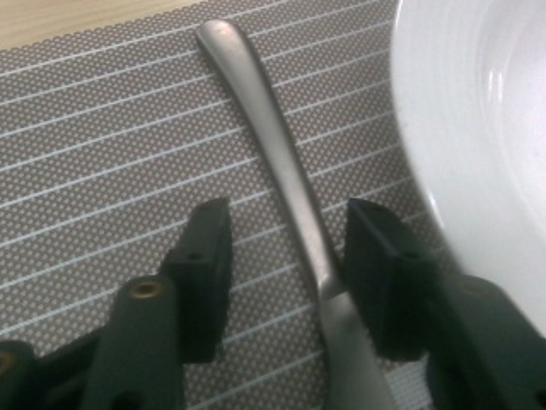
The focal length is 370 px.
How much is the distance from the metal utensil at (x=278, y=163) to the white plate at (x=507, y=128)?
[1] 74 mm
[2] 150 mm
1
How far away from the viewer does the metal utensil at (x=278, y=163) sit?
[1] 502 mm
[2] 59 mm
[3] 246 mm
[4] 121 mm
4
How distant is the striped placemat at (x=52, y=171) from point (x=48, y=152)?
7 mm
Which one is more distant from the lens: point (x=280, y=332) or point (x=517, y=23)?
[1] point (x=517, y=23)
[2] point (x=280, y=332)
1
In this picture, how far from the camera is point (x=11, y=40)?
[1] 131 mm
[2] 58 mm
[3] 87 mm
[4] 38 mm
1
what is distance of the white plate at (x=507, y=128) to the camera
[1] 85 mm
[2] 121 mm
2
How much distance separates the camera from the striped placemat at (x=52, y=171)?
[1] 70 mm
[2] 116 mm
2
